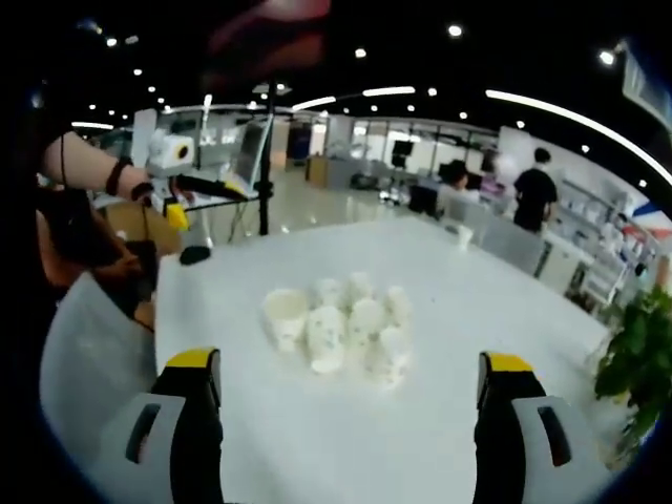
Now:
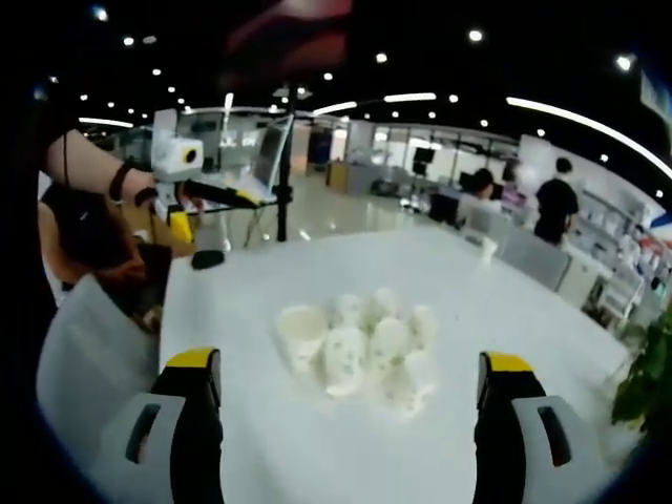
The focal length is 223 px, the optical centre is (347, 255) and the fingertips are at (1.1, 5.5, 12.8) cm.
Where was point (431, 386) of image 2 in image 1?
[406, 359]
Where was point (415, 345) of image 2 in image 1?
[391, 323]
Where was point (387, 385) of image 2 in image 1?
[367, 360]
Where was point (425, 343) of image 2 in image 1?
[400, 321]
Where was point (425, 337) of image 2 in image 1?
[399, 315]
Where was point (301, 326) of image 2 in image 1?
[284, 307]
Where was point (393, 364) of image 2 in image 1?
[371, 341]
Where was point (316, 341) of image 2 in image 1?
[298, 320]
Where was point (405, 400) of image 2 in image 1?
[383, 372]
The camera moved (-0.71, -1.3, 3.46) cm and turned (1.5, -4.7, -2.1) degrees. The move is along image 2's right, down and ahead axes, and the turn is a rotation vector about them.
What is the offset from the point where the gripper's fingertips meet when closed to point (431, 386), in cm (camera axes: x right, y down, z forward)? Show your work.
In image 1: (406, 359)
Lens distortion: too large to triangulate
Estimated depth ≈ 23.0 cm
Right of the camera ≈ 10.5 cm
Down from the camera ≈ 16.5 cm
From the fingertips = (right, down, depth) - fingertips = (10.5, 16.5, 23.0) - (1.1, 5.5, 12.8) = (9.4, 11.0, 10.2) cm
Between the fingers? no
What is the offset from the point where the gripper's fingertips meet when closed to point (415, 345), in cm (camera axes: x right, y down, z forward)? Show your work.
In image 1: (391, 323)
Lens distortion: too large to triangulate
Estimated depth ≈ 31.9 cm
Right of the camera ≈ 10.7 cm
Down from the camera ≈ 14.2 cm
From the fingertips = (right, down, depth) - fingertips = (10.7, 14.2, 31.9) - (1.1, 5.5, 12.8) = (9.6, 8.7, 19.1) cm
Between the fingers? no
